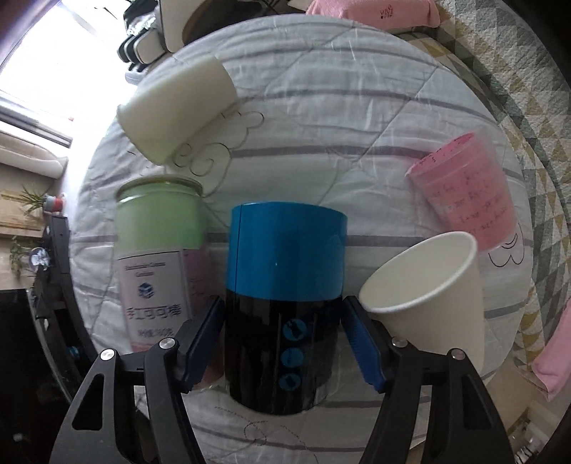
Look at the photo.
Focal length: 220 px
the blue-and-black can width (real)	2.3 inches
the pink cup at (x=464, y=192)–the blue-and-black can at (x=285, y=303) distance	4.5 inches
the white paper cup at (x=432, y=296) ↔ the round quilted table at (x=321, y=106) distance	6.2 inches
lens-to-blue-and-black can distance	3.6 inches
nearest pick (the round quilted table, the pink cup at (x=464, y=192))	the pink cup
